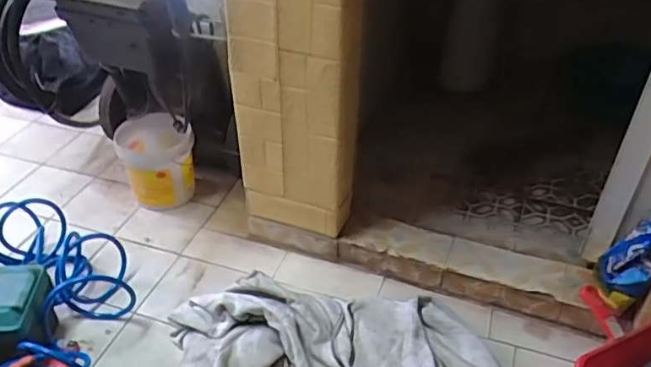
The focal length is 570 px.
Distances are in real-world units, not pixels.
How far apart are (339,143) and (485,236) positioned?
18.95 inches

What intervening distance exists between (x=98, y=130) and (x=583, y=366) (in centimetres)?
154.7

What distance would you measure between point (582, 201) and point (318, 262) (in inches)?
30.65

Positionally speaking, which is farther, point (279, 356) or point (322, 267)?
point (322, 267)

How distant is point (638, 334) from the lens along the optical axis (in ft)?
3.842

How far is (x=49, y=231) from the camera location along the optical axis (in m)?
1.511

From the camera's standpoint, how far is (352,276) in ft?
4.562

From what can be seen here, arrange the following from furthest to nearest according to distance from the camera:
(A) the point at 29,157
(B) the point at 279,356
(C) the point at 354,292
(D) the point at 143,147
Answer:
1. (A) the point at 29,157
2. (D) the point at 143,147
3. (C) the point at 354,292
4. (B) the point at 279,356

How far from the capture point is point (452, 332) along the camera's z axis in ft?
4.022

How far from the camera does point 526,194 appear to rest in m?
1.656

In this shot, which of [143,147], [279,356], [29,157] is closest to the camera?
[279,356]

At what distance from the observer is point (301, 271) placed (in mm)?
1385

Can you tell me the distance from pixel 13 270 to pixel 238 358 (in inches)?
19.61

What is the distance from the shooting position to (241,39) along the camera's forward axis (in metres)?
1.158

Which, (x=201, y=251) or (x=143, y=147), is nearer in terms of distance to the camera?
(x=201, y=251)

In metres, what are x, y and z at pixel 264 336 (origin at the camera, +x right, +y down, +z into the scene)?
(-0.123, 0.311, 1.140)

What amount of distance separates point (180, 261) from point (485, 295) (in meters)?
0.743

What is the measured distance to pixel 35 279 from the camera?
1.126m

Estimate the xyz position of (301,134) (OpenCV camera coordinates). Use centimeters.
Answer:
(-5.2, -10.6, 124.9)

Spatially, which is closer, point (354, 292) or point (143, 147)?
point (354, 292)

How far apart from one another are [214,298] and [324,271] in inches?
12.32

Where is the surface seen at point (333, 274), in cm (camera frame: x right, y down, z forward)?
(1.8, 22.3, 139.0)

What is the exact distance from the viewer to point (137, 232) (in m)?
1.523
